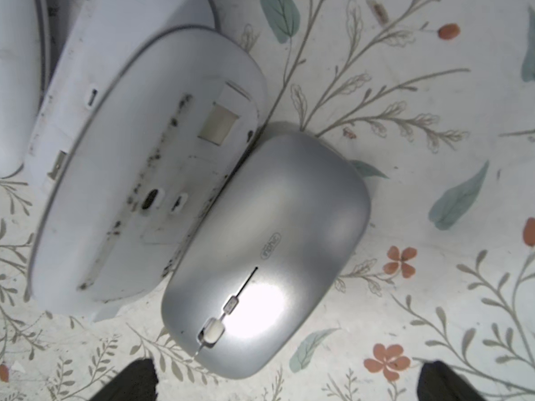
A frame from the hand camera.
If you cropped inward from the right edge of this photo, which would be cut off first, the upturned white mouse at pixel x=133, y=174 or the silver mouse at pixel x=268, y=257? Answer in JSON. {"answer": "the silver mouse"}
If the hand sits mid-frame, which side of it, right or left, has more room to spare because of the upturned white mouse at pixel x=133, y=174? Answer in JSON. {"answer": "right"}
